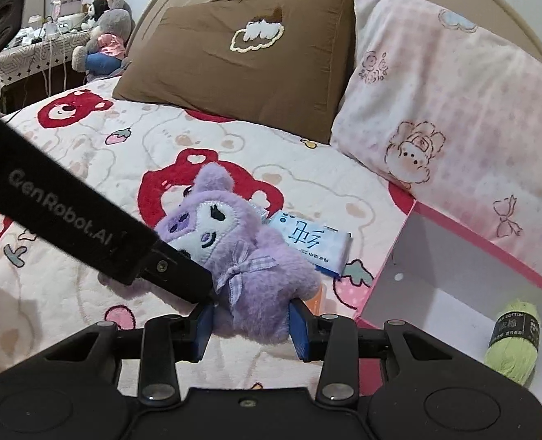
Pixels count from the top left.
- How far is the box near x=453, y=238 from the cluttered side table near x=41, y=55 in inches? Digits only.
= 61.9
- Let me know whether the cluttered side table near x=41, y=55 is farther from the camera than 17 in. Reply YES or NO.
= YES
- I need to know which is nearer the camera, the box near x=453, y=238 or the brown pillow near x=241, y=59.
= box
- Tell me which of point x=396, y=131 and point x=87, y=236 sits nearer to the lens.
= point x=87, y=236
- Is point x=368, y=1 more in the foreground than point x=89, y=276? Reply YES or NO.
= NO
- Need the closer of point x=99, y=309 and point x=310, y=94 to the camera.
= point x=99, y=309
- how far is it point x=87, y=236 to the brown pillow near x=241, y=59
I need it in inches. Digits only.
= 26.4
